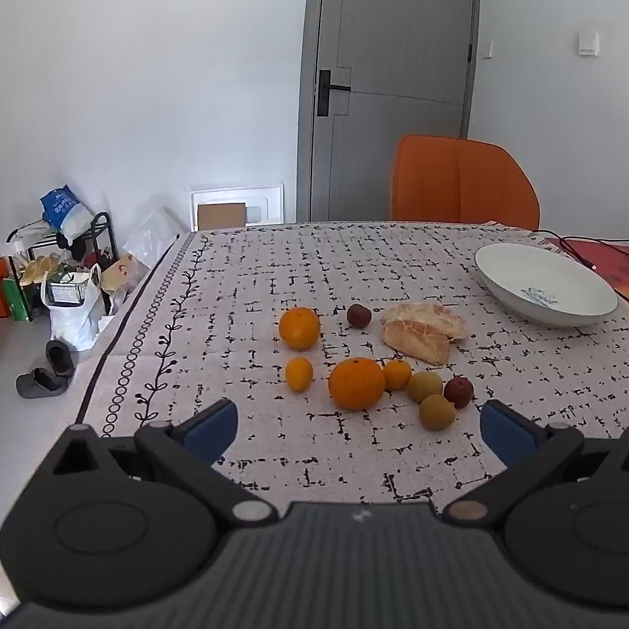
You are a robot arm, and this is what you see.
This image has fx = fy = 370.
which is tinier in reality, the big round orange at x=357, y=383 or the dull yellow round fruit at x=437, y=412? -> the dull yellow round fruit
From what you can see on screen, is the shallow white ceramic bowl at x=547, y=287 up or down from the small dark red-brown fruit at x=459, y=390? -> up
Which is it in the photo: is the dull yellow round fruit at x=437, y=412 to the left or to the right of the shallow white ceramic bowl at x=547, y=287? -> left
Relative to the photo, should the big round orange at x=357, y=383 be pushed down or up so it arrives at the shallow white ceramic bowl at x=547, y=287? -> up
The big round orange at x=357, y=383 is where the small dark red-brown fruit at x=459, y=390 has to end up. Which way does it move, left or right? -> left
Benchmarked against the big round orange at x=357, y=383, is the shallow white ceramic bowl at x=547, y=287 farther or closer from the viewer's standpoint? -> farther
On screen, relative to the shallow white ceramic bowl at x=547, y=287, is the dull yellow round fruit at x=437, y=412 up or down? -> down
If someone dragged the small dark red-brown fruit at x=459, y=390 to the shallow white ceramic bowl at x=547, y=287, would that drag bring the object closer to the camera or farther from it? -> farther
